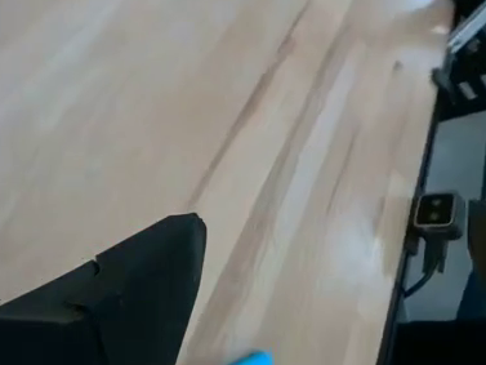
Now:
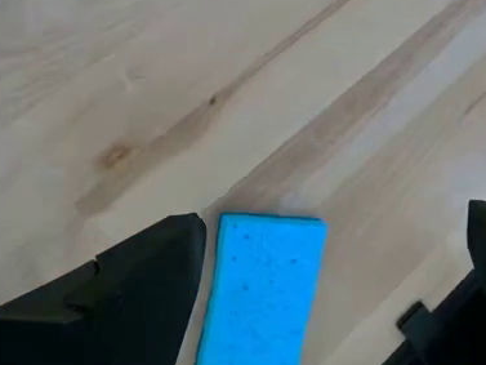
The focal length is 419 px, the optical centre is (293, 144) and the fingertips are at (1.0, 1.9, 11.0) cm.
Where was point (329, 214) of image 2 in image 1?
[266, 342]
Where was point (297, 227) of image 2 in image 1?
out of view
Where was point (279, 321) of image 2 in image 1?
out of view
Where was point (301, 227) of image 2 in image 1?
[251, 364]
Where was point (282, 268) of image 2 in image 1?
out of view
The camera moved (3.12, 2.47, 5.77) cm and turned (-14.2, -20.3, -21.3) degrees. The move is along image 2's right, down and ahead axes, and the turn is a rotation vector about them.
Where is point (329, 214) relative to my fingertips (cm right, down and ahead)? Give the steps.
Same point in image 1: (266, 342)
Lens distortion: small
With the camera's turn undone = (266, 342) rotated by (14.2, 20.3, 21.3) degrees = (363, 234)
Shift in x = 363 − 329 = 34 px
Pixels from centre = 363 − 293 = 70 px
Depth = (focal length × move right − pixels from centre × move ahead) ÷ shift = (419 × 3.12 − 70 × 5.77) ÷ 34 = (1307.28 − 403.9) ÷ 34 = 903.38 ÷ 34 = 26.6 cm
Right of the camera = (x − centre x) × depth ÷ focal length = (329 − 293) × 26.6 ÷ 419 = 2.3 cm
Down from the camera = (y − centre y) × depth ÷ focal length = (214 − 144) × 26.6 ÷ 419 = 4.4 cm
From the fingertips = (right, down, depth) − fingertips = (2.3, 4.4, 26.6) − (1.0, 1.9, 11.0) = (1.3, 2.5, 15.6) cm
Between the fingers? no
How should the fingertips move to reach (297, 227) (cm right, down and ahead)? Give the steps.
Same point in image 1: out of view, so can't triangulate
Estimated depth ≈ 24.6 cm
Right of the camera = (x − centre x) × depth ÷ focal length = (297 − 293) × 24.6 ÷ 419 = 0.2 cm
Down from the camera = (y − centre y) × depth ÷ focal length = (227 − 144) × 24.6 ÷ 419 = 4.9 cm
From the fingertips = (right, down, depth) − fingertips = (0.2, 4.9, 24.6) − (1.0, 1.9, 11.0) = (-0.8, 3.0, 13.6) cm
Between the fingers? no
